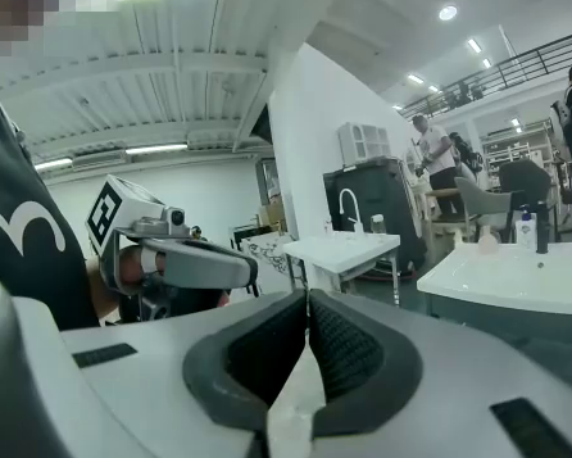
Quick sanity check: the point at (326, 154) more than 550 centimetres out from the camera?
no
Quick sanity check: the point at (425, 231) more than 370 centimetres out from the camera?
no
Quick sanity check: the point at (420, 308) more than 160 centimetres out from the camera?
no
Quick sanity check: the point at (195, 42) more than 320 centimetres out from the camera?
no
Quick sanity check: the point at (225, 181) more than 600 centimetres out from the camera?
no
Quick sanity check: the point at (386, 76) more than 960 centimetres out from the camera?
no
